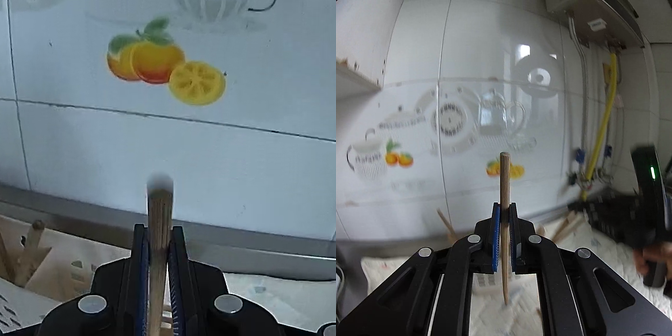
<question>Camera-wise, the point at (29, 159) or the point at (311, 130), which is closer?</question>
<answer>Should be the point at (311, 130).</answer>
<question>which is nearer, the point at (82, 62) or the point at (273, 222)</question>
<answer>The point at (82, 62), I think.</answer>
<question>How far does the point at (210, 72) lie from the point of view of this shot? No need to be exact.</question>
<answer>Depth: 0.27 meters.</answer>
